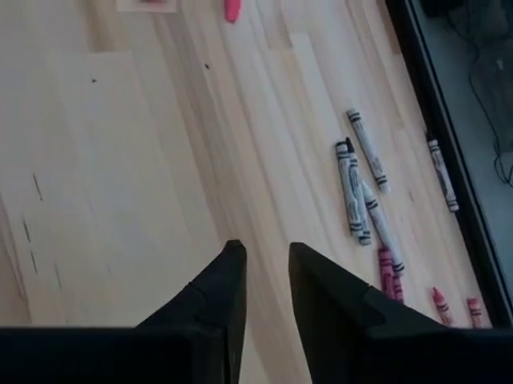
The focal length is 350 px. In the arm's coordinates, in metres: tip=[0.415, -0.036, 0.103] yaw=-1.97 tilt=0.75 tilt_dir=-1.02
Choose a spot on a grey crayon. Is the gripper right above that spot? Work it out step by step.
Grey crayon: pixel (354, 115)
Spot straight below the gripper: (165, 263)
Error right in the picture: about 0.161 m
Error up in the picture: about 0.131 m
Picture right, in the arm's axes = (cos(yaw), sin(yaw)) = (cos(-1.97), sin(-1.97)) = (-0.389, -0.921)
Picture up, in the arm's axes = (-sin(yaw), cos(yaw)) = (0.921, -0.389)
Move = error right * picture right + error up * picture up = 0.161 * (-0.389, -0.921) + 0.131 * (0.921, -0.389) = (0.058, -0.199) m
Target = tip + move = (0.415, -0.036) + (0.058, -0.199) = (0.473, -0.235) m
Distance to move = sqrt(0.058^2 + (-0.199)^2) = 0.207 m
Lined up (within 0.02 m)? 0.207 >= 0.02, so no
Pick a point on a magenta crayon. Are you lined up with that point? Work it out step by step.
Magenta crayon: pixel (387, 273)
Spot straight below the gripper: (165, 263)
Error right in the picture: about 0.190 m
Error up in the picture: about -0.005 m
Picture right, in the arm's axes = (cos(yaw), sin(yaw)) = (cos(-1.97), sin(-1.97)) = (-0.389, -0.921)
Picture up, in the arm's axes = (-sin(yaw), cos(yaw)) = (0.921, -0.389)
Move = error right * picture right + error up * picture up = 0.190 * (-0.389, -0.921) + (-0.005) * (0.921, -0.389) = (-0.079, -0.173) m
Target = tip + move = (0.415, -0.036) + (-0.079, -0.173) = (0.336, -0.209) m
Distance to move = sqrt((-0.079)^2 + (-0.173)^2) = 0.190 m
Lined up (within 0.02 m)? 0.190 >= 0.02, so no
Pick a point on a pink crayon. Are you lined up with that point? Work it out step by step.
Pink crayon: pixel (439, 299)
Spot straight below the gripper: (165, 263)
Error right in the picture: about 0.264 m
Error up in the picture: about -0.027 m
Picture right, in the arm's axes = (cos(yaw), sin(yaw)) = (cos(-1.97), sin(-1.97)) = (-0.389, -0.921)
Picture up, in the arm's axes = (-sin(yaw), cos(yaw)) = (0.921, -0.389)
Move = error right * picture right + error up * picture up = 0.264 * (-0.389, -0.921) + (-0.027) * (0.921, -0.389) = (-0.128, -0.233) m
Target = tip + move = (0.415, -0.036) + (-0.128, -0.233) = (0.287, -0.269) m
Distance to move = sqrt((-0.128)^2 + (-0.233)^2) = 0.266 m
Lined up (within 0.02 m)? 0.266 >= 0.02, so no
